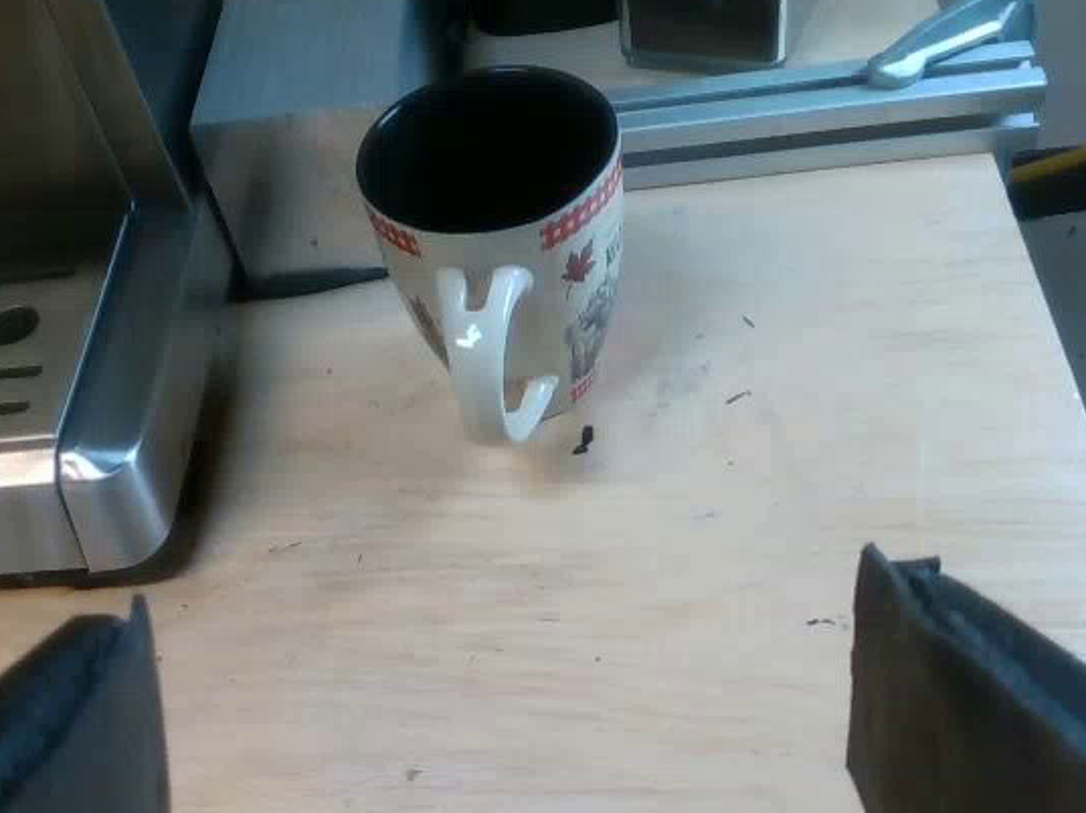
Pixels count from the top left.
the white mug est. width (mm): 74
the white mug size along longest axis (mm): 120
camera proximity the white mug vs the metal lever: white mug
